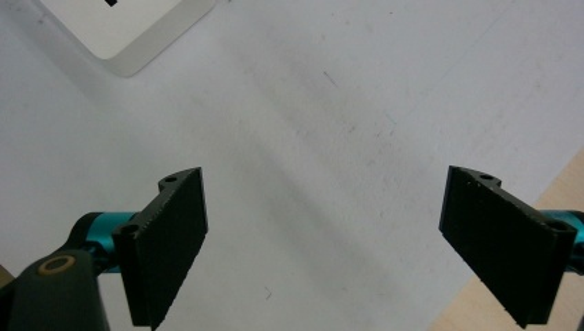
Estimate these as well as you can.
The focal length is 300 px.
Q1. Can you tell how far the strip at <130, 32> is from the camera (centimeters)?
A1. 17.2

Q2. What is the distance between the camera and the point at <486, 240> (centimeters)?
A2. 7.9

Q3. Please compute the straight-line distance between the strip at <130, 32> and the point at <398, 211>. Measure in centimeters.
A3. 20.7

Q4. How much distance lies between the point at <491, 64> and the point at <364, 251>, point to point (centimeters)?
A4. 17.4

